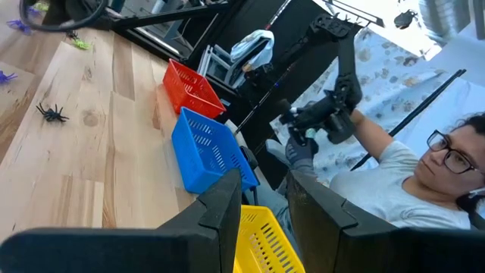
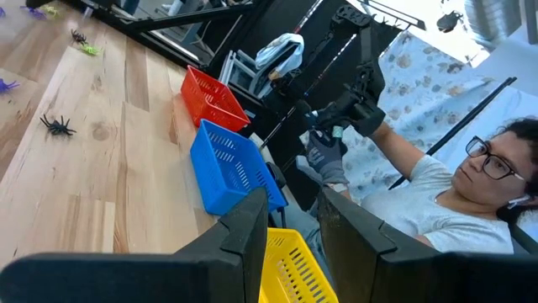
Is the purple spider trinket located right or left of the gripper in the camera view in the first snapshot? Left.
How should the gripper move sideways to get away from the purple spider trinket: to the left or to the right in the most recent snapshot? Right.
